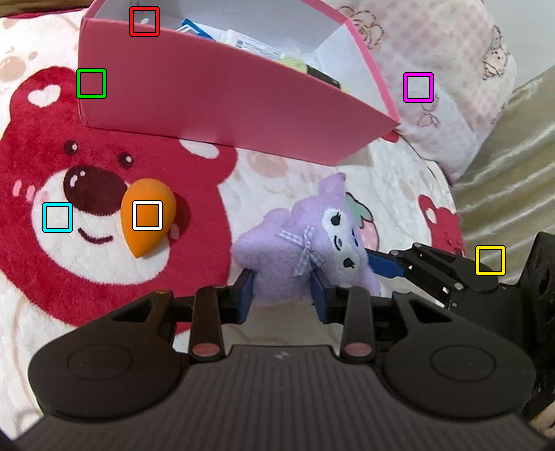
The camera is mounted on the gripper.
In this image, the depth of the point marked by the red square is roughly 22.0 cm.
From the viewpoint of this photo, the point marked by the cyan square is 13.1 cm away.
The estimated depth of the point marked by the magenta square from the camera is 38.2 cm.
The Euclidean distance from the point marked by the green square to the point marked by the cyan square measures 9.5 cm.
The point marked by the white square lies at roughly 14.9 cm from the camera.
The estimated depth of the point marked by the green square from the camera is 12.2 cm.
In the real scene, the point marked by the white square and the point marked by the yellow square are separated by 88.1 cm, point to point.
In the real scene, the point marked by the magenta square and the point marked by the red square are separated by 44.9 cm, point to point.
